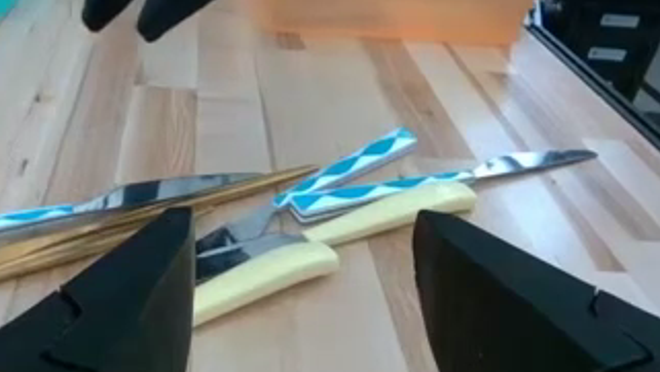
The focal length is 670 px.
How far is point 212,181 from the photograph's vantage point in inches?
13.63

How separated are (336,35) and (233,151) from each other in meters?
0.207

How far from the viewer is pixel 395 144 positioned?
1.349 ft

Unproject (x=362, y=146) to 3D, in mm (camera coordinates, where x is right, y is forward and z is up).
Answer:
(19, 417, 25)

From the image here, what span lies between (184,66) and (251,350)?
0.845 feet

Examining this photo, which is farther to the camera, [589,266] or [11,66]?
[11,66]

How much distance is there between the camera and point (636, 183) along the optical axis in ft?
1.435

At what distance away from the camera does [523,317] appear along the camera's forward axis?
0.077 m

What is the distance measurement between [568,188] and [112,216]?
0.267 metres

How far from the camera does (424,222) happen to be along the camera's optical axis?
0.347 ft

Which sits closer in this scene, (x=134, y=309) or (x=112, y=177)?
(x=134, y=309)

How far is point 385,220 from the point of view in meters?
0.345

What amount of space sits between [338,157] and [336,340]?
142 millimetres

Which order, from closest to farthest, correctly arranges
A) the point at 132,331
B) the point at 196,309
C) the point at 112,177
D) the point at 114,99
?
the point at 132,331
the point at 196,309
the point at 112,177
the point at 114,99

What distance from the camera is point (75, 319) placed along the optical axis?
6.6cm

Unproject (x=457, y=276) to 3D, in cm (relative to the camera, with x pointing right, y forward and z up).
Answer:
(1.7, 9.3, -1.2)

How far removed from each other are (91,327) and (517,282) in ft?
0.158

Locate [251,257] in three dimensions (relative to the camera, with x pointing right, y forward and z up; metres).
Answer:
(-0.035, 0.299, -0.032)

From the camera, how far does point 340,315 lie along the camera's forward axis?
29.5cm

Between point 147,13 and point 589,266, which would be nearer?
point 147,13

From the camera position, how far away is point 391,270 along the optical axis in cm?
32.6

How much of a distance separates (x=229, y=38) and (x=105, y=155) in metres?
0.194

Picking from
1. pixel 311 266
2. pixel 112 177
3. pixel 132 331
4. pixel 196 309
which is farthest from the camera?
pixel 112 177
